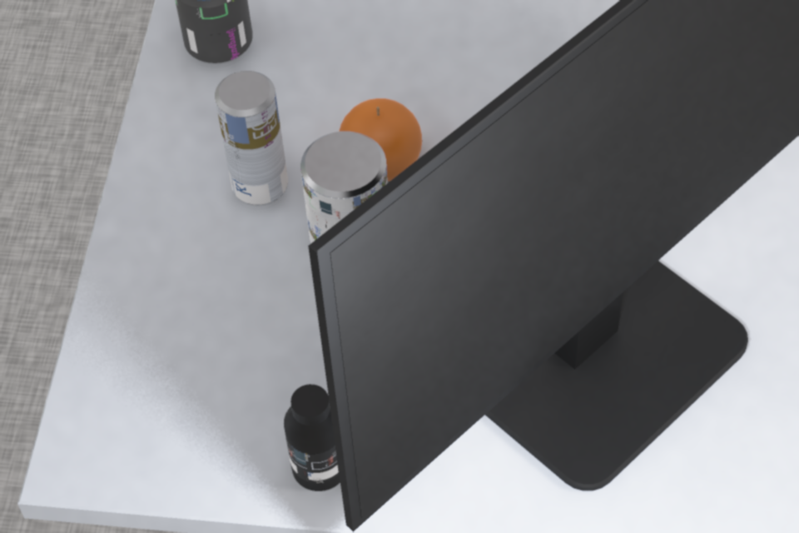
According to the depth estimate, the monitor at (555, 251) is 1.20 m from the camera.
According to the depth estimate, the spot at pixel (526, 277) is 1.19 m from the camera.
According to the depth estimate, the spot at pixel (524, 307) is 1.22 m from the camera.
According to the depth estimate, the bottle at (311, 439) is 1.30 m from the camera.
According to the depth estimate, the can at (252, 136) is 1.46 m from the camera.
